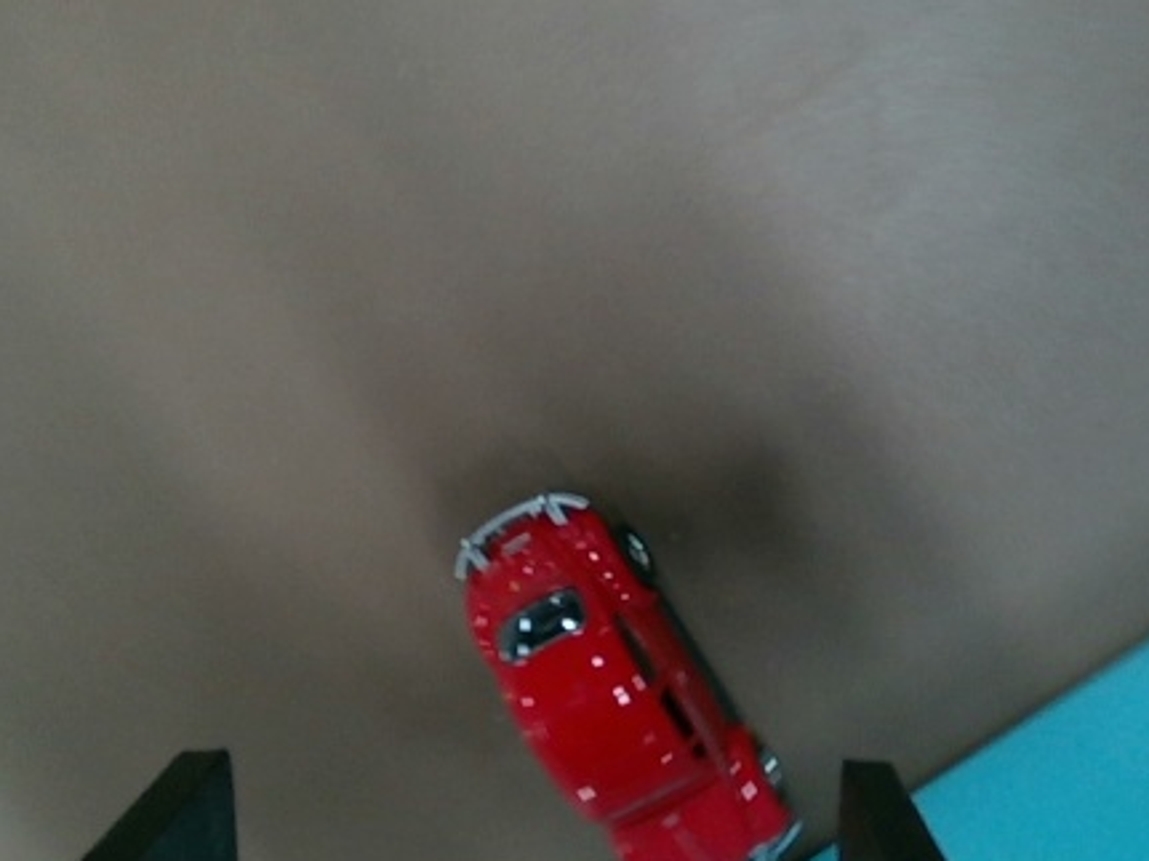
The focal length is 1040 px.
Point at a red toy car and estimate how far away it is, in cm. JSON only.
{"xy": [611, 691], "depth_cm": 23.1}
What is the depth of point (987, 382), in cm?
25.0
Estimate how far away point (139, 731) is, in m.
0.300
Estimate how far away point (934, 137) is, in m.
0.240
